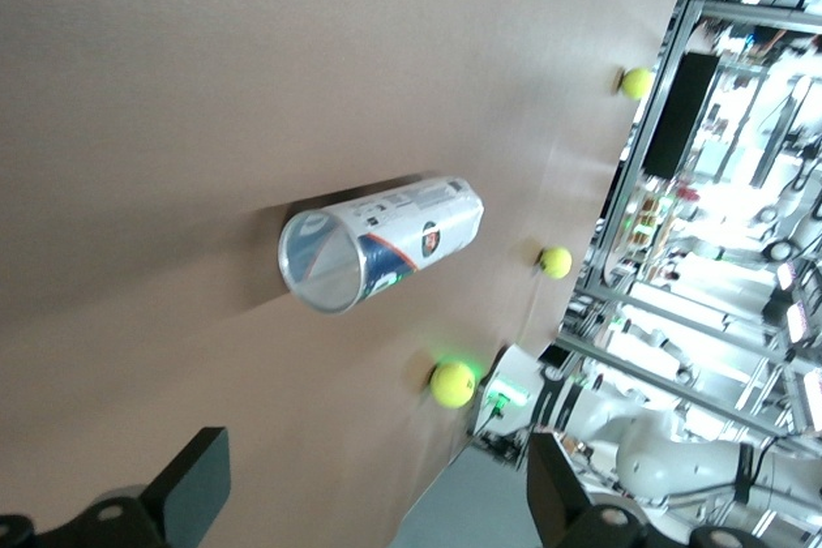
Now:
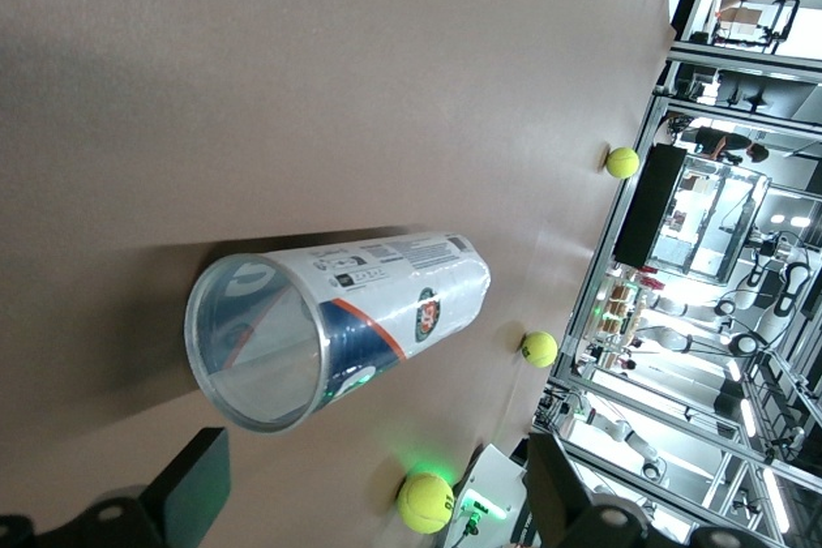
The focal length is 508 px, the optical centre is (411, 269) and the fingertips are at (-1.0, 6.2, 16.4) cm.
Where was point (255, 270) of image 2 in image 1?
[316, 218]
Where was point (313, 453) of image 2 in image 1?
[362, 339]
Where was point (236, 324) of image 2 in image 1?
[309, 251]
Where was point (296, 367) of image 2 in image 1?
[346, 277]
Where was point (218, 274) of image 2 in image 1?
[296, 223]
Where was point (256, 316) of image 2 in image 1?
[319, 246]
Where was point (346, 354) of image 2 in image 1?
[376, 267]
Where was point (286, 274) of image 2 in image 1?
[335, 219]
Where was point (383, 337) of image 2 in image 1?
[399, 256]
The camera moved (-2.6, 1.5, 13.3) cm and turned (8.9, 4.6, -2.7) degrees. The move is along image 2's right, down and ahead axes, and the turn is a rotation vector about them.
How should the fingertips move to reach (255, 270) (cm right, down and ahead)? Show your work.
Match in image 1: (316, 218)
Lens distortion: small
Without the rotation = (316, 218) rotated by (-8.9, -4.6, 2.7) degrees = (274, 291)
Parallax in y = 291 − 270 = 21 px
Pixels from centre = 291 − 269 = 22 px
Depth = (focal length × move down − pixels from centre × move ahead) / parallax = (508 × 1.5 − 22 × 13.3) / 21 = (762 − 292.6) / 21 = 469.4 / 21 = 22.4 cm
Right of the camera = (x − centre x) × depth / focal length = (255 − 411) × 22.4 / 508 = -6.9 cm
Down from the camera = (y − centre y) × depth / focal length = (270 − 269) × 22.4 / 508 = 0.0 cm
From the fingertips = (right, down, depth) − fingertips = (-6.9, 0.0, 22.4) − (-1.0, 6.2, 16.4) = (-5.9, -6.2, 6.0) cm
Between the fingers? no
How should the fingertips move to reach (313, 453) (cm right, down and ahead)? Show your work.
Match in image 1: (362, 339)
Lens distortion: small
Without the rotation = (362, 339) rotated by (-8.9, -4.6, 2.7) degrees = (313, 420)
Parallax in y = 420 − 453 = -33 px
Pixels from centre = 420 − 269 = 151 px
Depth = (focal length × move down − pixels from centre × move ahead) / parallax = (508 × 1.5 − 151 × 13.3) / (-33) = (762 − 2008.3) / (-33) = -1246.3 / (-33) = 37.8 cm
Right of the camera = (x − centre x) × depth / focal length = (313 − 411) × 37.8 / 508 = -7.3 cm
Down from the camera = (y − centre y) × depth / focal length = (453 − 269) × 37.8 / 508 = 13.7 cm
From the fingertips = (right, down, depth) − fingertips = (-7.3, 13.7, 37.8) − (-1.0, 6.2, 16.4) = (-6.3, 7.5, 21.4) cm
Between the fingers? no
